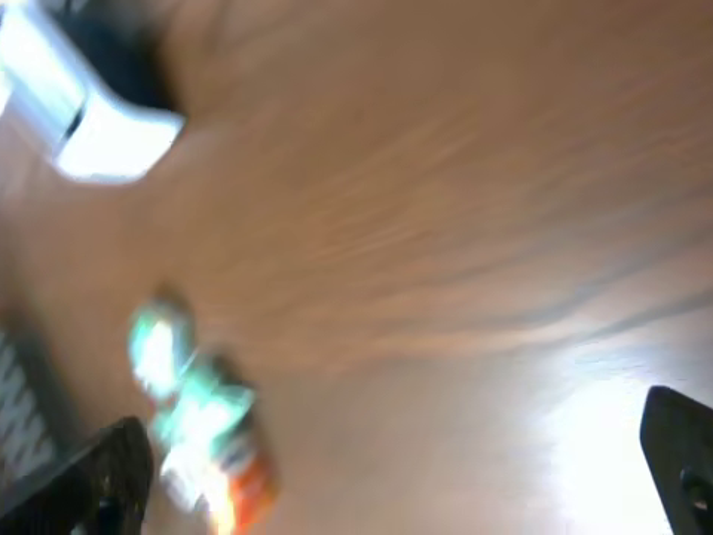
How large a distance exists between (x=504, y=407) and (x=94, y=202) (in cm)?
44.4

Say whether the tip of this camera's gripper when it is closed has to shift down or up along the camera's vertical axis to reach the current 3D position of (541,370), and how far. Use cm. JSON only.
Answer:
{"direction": "down", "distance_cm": 2.1}

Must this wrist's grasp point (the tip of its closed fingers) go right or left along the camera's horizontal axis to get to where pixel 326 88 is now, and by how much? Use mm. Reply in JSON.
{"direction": "left", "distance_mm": 23}

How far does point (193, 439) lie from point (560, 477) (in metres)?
0.310

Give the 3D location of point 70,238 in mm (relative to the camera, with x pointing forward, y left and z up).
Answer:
(556, 321, 33)

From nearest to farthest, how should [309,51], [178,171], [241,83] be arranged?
[309,51] < [241,83] < [178,171]

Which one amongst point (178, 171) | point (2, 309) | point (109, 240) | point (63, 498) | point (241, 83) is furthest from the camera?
point (2, 309)

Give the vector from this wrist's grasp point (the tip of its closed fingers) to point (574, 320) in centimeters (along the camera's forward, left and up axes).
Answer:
(14.0, -10.4, 0.8)

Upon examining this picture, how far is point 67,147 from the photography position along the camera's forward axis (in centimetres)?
36.1

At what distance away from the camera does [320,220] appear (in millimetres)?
321

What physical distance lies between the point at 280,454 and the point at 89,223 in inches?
12.33

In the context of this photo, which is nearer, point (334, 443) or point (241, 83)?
point (241, 83)

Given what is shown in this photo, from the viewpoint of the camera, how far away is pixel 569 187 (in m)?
0.220

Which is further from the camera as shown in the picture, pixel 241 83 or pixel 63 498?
pixel 241 83

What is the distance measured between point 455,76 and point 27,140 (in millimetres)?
528

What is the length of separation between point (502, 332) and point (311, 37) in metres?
0.205

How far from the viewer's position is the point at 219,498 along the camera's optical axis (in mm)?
422

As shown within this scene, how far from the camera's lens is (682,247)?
0.652 feet

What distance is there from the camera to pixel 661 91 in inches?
7.45

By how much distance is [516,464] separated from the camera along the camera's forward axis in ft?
0.908

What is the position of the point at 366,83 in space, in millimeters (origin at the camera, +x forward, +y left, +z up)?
(273, -6, 104)

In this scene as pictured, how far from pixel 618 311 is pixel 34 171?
0.615 meters

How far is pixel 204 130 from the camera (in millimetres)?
368

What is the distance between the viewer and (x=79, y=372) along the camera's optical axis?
64.2cm

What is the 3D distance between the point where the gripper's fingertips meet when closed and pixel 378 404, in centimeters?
24.6

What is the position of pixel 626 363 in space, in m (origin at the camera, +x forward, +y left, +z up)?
(0.225, -0.130, -0.046)

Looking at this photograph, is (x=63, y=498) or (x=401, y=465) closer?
(x=63, y=498)
